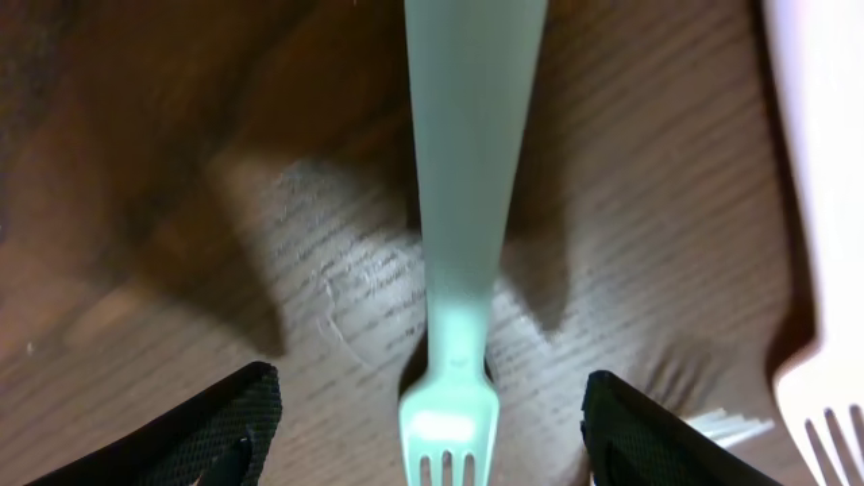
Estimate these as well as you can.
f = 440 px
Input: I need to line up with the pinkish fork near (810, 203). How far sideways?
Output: right 8.1 centimeters
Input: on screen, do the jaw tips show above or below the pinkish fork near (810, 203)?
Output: below
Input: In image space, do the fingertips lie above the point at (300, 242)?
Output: no
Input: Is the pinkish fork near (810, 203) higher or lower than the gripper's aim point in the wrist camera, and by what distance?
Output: up 4.0 centimeters
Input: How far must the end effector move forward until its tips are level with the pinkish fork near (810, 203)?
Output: 1.5 centimeters
